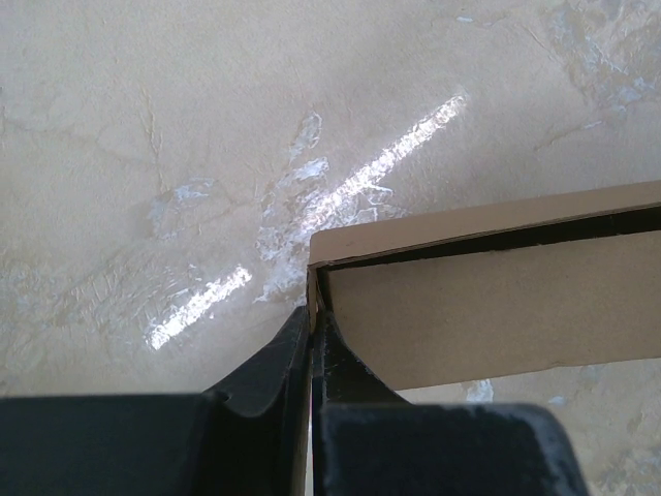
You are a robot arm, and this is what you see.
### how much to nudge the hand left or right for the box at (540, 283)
right: 3.2 inches

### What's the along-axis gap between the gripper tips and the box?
around 0.3 inches

